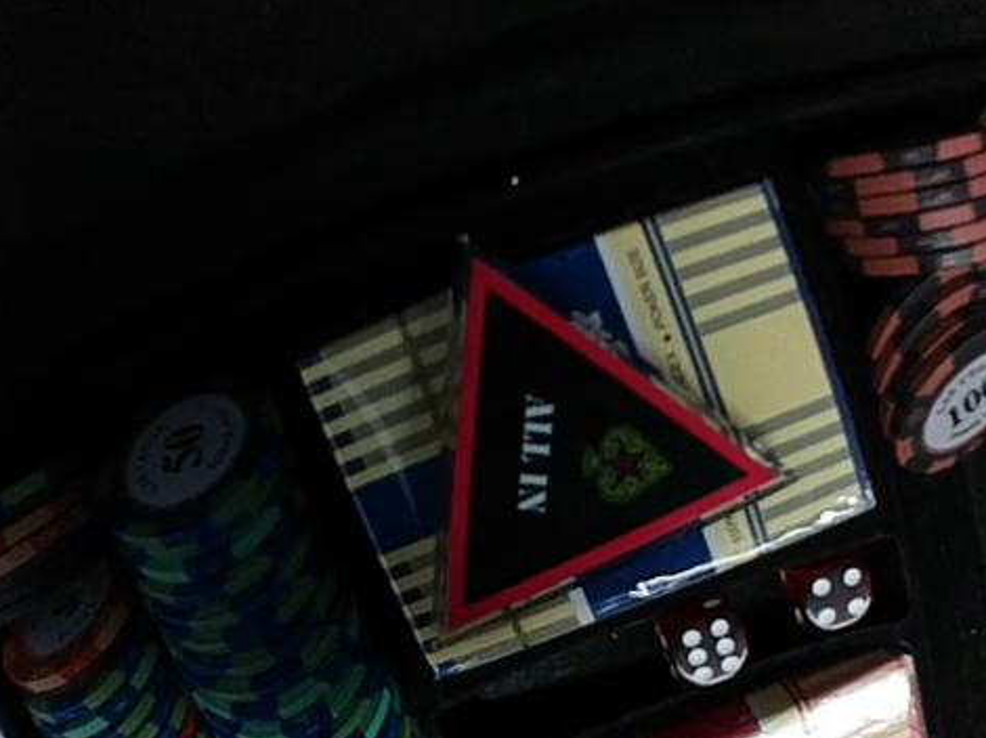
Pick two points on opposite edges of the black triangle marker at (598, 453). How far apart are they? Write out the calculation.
Real span ~ 5.1 cm
Edges: (453, 444), (765, 464)
Span in the image = sqrt((765 - 453)**2 + (464 - 444)**2) = 313 px
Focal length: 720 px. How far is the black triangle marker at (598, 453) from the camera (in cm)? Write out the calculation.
Depth = focal length * real span / span in the image = 720 * 5.1 / 313 = 11.7 cm
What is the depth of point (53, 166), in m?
0.081
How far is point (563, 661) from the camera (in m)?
0.136
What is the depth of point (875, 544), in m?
0.137
